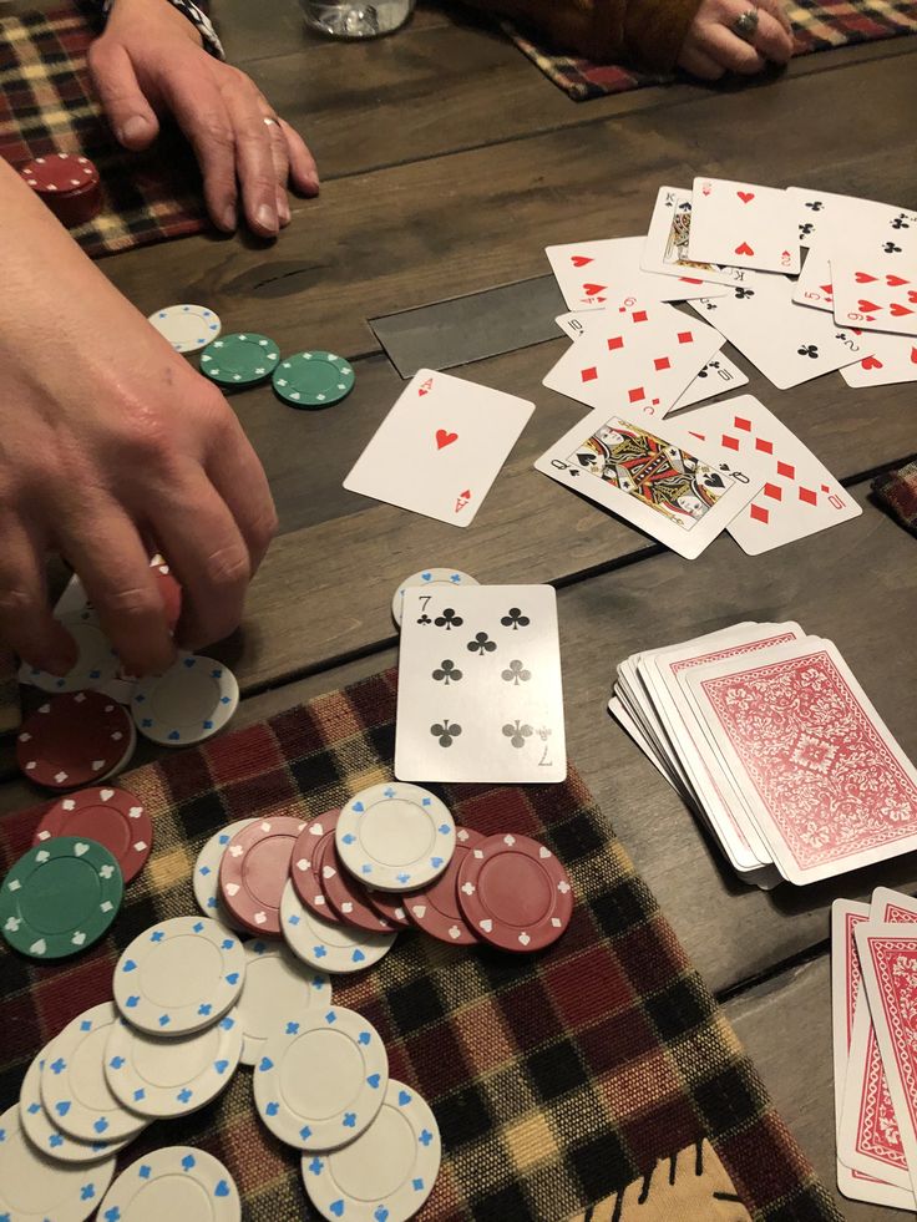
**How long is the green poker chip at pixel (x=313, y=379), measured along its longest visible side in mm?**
About 37 mm.

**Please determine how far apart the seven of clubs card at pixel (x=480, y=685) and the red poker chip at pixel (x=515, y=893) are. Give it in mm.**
About 90 mm.

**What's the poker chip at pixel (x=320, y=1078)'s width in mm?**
About 39 mm.

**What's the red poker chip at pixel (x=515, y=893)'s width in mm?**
About 40 mm.

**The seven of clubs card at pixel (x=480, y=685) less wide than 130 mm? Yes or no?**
Yes.

